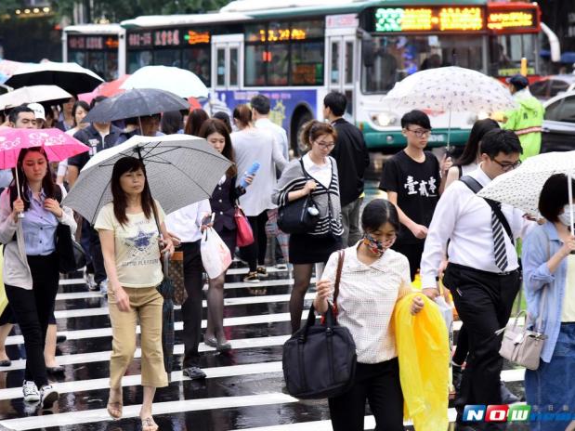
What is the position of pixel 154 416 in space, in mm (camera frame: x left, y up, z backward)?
(899, -1361, -17028)

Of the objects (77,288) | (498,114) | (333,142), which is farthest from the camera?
(498,114)

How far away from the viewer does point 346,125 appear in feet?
75.1

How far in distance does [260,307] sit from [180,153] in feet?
27.3

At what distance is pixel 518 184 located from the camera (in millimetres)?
13755

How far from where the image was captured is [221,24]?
56776 millimetres

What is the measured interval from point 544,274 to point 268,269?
16946 mm

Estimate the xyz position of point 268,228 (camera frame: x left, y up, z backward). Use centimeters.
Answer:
(21, -14, -2892)

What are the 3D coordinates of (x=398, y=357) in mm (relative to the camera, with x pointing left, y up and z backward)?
(-552, -702, -12471)

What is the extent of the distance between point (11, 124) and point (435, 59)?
82.1 ft

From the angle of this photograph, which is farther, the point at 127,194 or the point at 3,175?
the point at 3,175

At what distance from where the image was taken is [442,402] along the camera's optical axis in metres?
12.8

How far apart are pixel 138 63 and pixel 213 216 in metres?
42.5

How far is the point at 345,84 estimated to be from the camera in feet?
158

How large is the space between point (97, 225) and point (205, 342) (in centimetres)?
586

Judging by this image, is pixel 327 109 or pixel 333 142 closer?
pixel 333 142

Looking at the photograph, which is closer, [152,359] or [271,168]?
[152,359]

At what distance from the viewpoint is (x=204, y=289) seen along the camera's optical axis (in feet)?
88.0

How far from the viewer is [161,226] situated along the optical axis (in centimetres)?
1620

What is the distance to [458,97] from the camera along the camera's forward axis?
22162 millimetres

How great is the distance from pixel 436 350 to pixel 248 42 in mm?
43117

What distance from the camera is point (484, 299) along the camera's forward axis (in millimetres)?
15137

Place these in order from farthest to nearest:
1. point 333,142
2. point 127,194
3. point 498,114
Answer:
point 498,114 > point 333,142 > point 127,194
